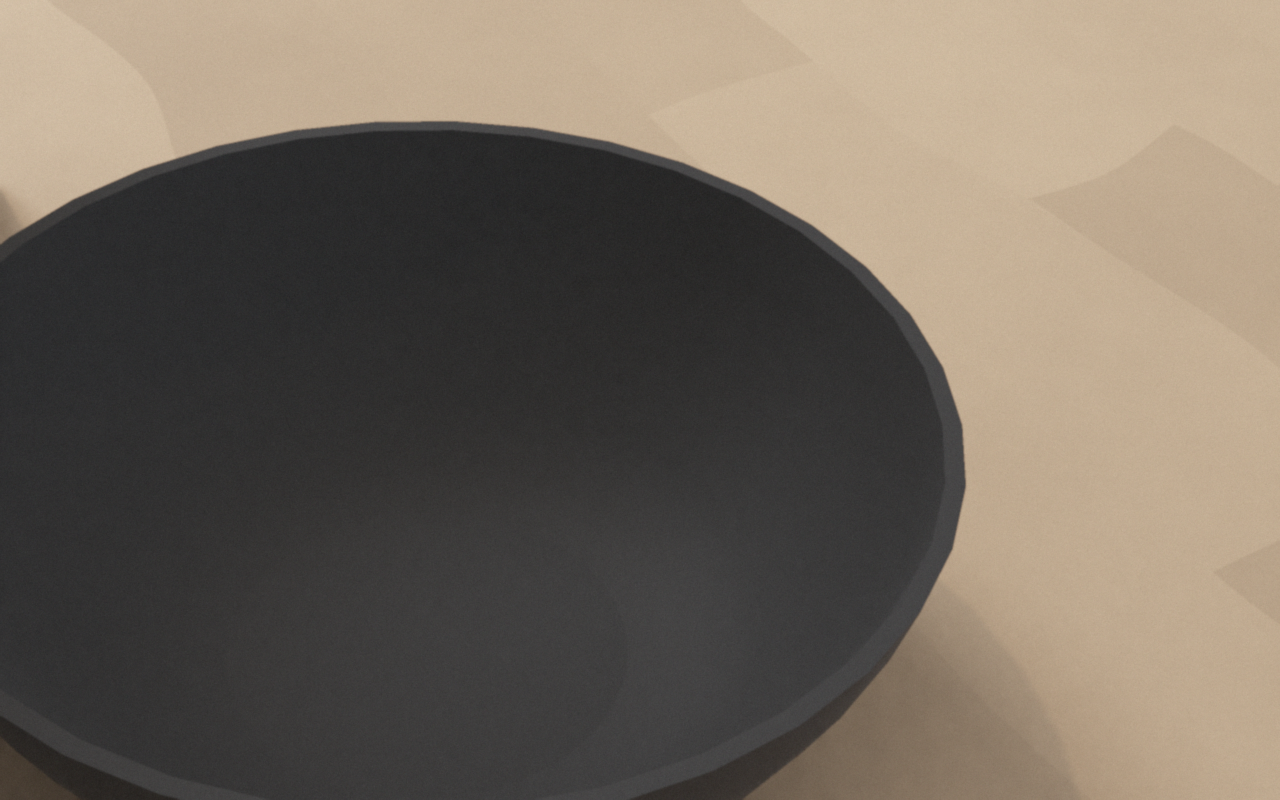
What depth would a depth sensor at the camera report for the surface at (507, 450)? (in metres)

Around 0.387 metres.

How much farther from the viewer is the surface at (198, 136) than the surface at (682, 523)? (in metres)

My estimate is 0.103 metres.

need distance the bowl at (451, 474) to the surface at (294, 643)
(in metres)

Looks like 0.047 metres.

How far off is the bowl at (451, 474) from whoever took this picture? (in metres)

I'd estimate 0.386 metres.

